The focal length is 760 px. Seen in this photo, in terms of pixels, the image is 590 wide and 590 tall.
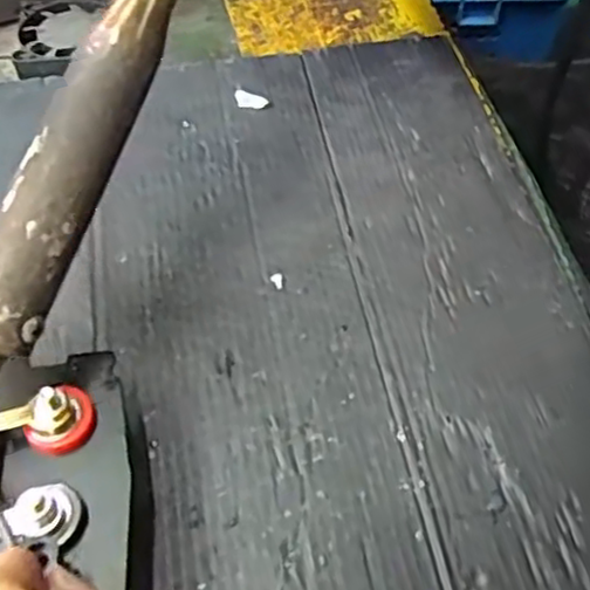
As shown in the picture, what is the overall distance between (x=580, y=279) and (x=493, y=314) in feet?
0.114

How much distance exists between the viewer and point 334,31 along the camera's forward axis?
32.1cm

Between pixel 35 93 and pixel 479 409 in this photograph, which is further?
pixel 35 93

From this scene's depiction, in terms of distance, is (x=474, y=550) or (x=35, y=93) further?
(x=35, y=93)

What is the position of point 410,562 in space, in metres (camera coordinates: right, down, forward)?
(0.030, 0.066, 0.204)

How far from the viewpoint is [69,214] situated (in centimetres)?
19.1

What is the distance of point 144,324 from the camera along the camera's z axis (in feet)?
0.805

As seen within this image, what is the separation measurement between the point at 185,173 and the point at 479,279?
110 millimetres

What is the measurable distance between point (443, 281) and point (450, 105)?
8.0cm

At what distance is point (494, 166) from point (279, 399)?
11.5 cm

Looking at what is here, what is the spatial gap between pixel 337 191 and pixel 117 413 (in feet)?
0.347

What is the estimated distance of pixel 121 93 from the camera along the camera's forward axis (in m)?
0.192

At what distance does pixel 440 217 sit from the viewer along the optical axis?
0.260 metres

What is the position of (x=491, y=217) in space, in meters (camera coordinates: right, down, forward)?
(0.069, -0.027, 0.260)

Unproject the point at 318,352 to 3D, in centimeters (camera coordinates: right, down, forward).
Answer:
(0.8, 1.6, 23.7)

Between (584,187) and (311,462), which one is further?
(584,187)

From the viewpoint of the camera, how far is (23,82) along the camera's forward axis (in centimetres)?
30.6

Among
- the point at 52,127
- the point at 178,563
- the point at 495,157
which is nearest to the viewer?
the point at 52,127

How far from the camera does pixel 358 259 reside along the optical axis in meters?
0.254

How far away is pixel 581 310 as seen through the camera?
239mm

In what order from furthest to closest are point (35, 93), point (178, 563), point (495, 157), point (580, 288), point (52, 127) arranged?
point (35, 93) → point (495, 157) → point (580, 288) → point (178, 563) → point (52, 127)

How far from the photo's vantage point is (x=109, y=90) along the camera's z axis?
190 mm
